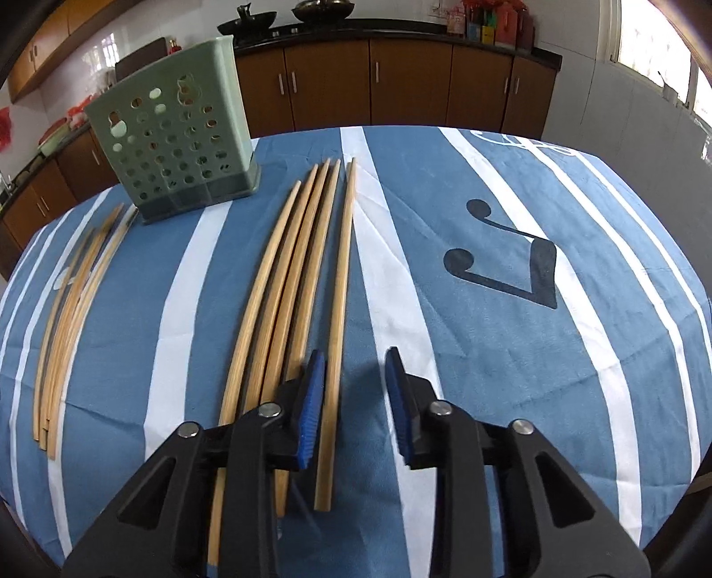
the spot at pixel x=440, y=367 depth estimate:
13 centimeters
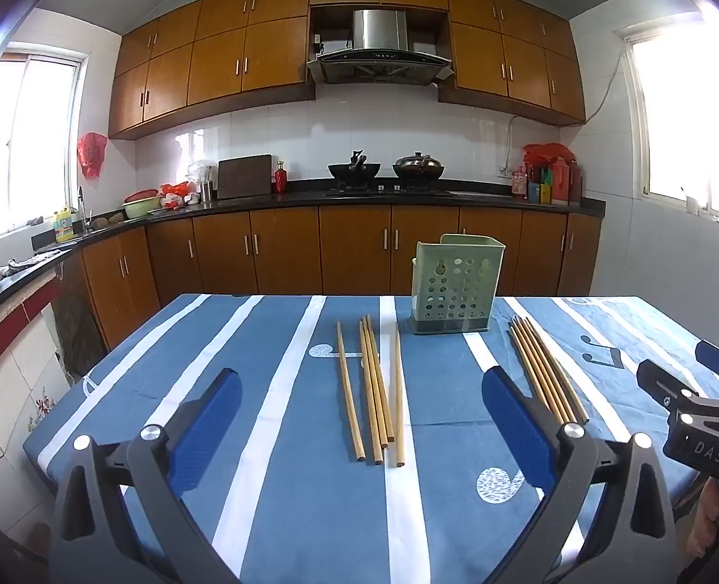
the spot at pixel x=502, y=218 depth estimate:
150 centimeters
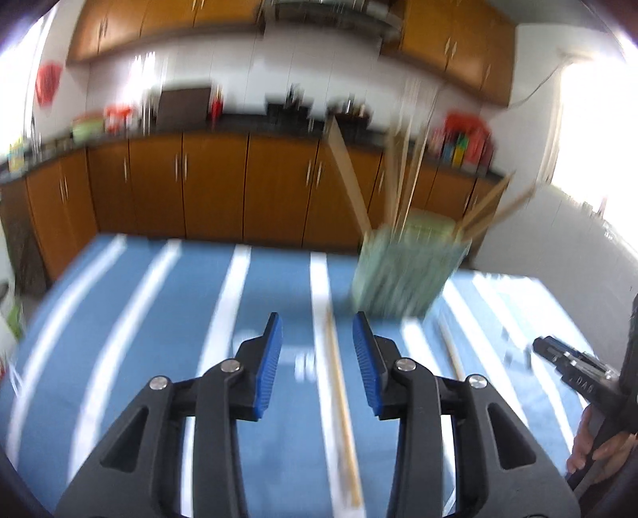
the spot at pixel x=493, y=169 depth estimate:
164 centimeters
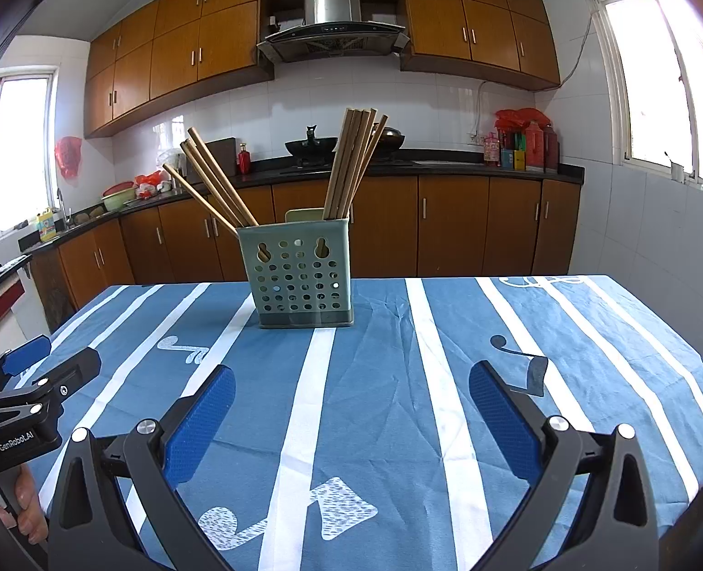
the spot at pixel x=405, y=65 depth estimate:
143 centimeters
